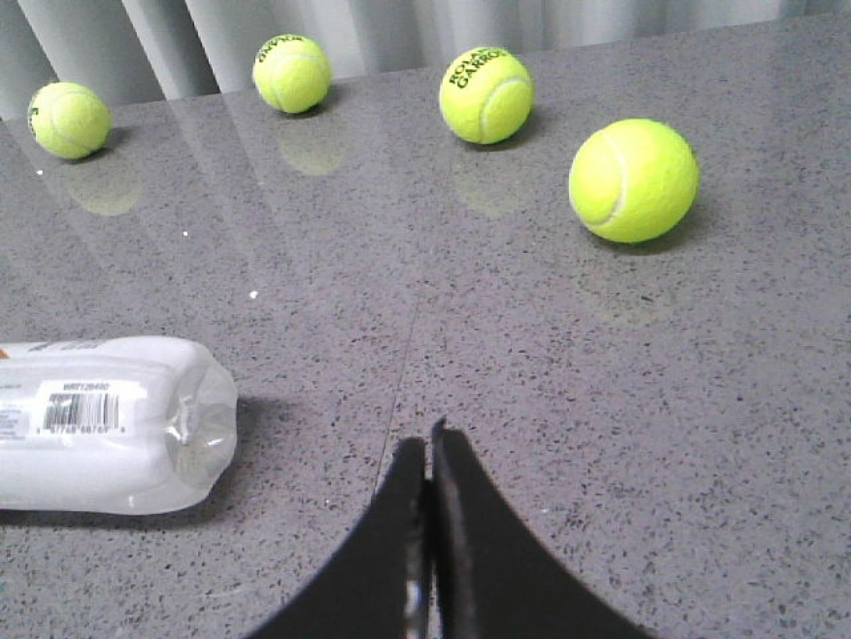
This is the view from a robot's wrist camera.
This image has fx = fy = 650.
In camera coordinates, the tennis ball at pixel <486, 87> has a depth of 45 centimetres.
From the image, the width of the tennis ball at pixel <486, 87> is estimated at 7 centimetres.
